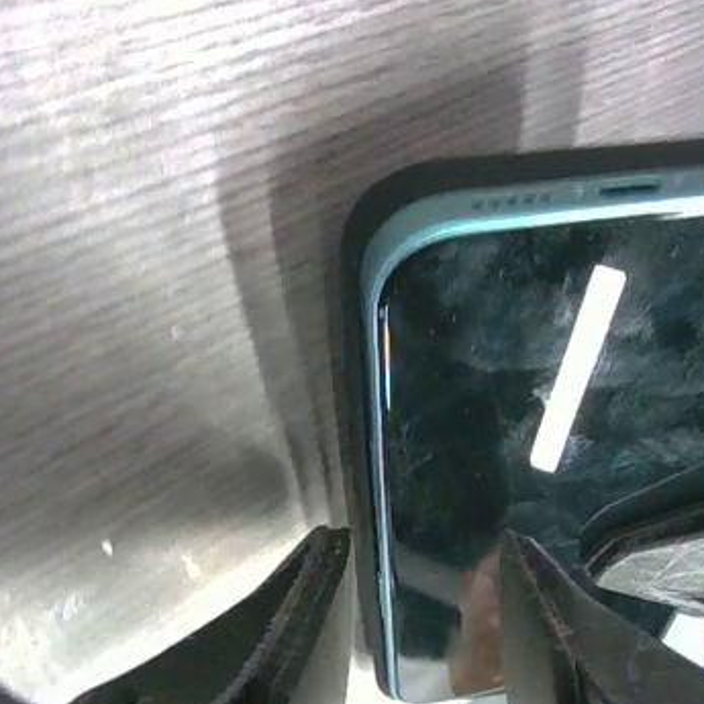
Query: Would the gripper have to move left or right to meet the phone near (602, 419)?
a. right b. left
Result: a. right
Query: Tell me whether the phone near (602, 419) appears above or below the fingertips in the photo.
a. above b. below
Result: a. above
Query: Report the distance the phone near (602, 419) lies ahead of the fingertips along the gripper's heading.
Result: 8 mm
